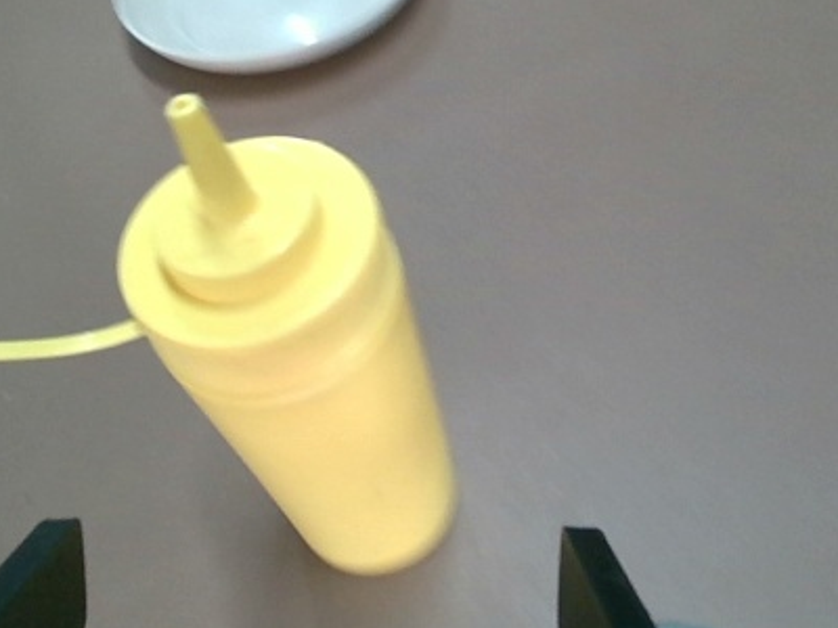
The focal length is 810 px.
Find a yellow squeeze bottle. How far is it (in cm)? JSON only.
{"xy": [258, 266], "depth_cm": 16.4}
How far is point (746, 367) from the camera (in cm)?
31.1
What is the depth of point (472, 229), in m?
0.38
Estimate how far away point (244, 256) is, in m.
0.17
